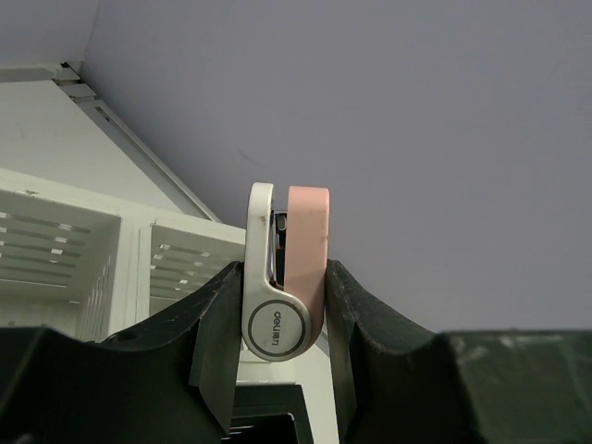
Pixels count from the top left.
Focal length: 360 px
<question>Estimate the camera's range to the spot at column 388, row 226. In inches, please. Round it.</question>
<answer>About 15 in.</answer>
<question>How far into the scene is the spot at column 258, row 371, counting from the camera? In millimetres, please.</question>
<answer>The spot at column 258, row 371 sits about 190 mm away.</answer>
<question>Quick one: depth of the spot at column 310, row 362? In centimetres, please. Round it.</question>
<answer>About 39 cm.</answer>
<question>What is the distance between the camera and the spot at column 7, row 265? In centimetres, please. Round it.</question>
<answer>It's about 21 cm away.</answer>
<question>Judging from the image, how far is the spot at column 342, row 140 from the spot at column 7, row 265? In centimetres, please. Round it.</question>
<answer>The distance is about 29 cm.</answer>
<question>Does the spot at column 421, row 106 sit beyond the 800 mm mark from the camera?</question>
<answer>No.</answer>
